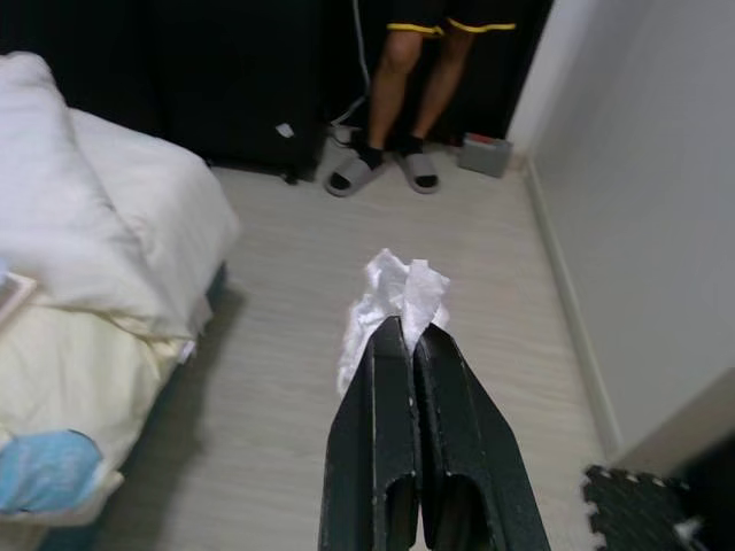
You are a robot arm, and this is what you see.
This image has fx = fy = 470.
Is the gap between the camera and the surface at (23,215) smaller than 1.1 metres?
yep
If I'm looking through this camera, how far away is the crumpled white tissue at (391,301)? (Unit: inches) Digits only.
4.4
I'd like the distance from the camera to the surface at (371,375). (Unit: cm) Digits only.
8.1
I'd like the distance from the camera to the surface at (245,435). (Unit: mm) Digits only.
954
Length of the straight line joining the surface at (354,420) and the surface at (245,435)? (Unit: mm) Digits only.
965
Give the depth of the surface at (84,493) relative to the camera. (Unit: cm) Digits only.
48.3
